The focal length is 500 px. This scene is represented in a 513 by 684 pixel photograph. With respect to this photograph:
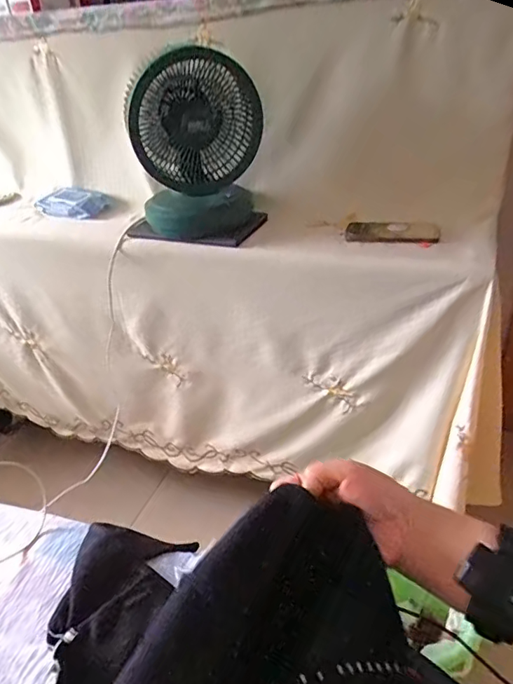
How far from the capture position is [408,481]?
102.4cm

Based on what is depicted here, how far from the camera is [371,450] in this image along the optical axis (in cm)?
102.9

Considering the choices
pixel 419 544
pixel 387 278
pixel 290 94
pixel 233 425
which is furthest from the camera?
pixel 233 425

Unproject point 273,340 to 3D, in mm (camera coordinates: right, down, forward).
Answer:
(33, -2, 976)

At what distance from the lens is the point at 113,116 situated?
1.156 metres

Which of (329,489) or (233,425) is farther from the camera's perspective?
(233,425)

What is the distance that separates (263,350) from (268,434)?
23.1 cm

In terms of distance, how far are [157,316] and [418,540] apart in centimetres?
78.8

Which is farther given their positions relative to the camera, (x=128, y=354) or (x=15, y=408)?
(x=15, y=408)

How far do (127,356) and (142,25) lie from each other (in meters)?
0.693

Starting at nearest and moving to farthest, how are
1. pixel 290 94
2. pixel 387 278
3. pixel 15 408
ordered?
pixel 387 278, pixel 290 94, pixel 15 408

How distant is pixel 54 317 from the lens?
119.2cm

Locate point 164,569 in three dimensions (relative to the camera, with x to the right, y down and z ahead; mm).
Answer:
(-113, 278, 612)

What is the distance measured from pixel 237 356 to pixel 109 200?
1.618 ft

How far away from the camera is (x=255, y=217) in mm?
1048

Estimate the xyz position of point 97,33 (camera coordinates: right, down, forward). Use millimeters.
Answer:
(-338, -655, 1080)

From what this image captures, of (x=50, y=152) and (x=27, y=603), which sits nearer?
(x=27, y=603)

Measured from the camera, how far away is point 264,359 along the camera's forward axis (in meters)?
1.016

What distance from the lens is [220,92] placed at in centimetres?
87.9

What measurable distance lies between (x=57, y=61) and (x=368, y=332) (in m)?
0.921

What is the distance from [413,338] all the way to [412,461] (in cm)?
28.2

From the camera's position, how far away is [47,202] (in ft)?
3.900

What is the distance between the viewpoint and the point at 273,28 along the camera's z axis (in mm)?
941
